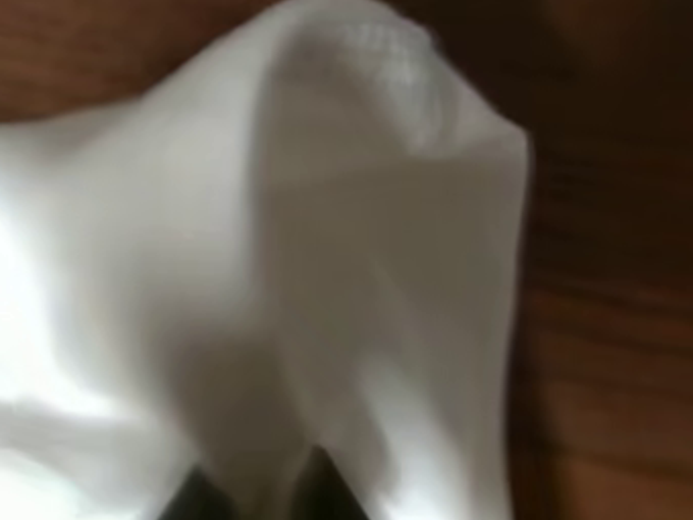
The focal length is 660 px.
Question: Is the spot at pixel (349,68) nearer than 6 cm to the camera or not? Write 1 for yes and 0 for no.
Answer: 0

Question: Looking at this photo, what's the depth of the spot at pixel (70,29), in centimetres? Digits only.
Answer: 16.0

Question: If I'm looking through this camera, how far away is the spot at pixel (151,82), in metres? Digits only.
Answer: 0.160

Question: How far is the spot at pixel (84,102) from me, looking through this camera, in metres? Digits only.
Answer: 0.160

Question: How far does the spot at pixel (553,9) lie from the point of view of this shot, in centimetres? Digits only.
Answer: 15.9

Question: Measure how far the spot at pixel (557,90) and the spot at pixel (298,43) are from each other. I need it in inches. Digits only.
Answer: 2.4

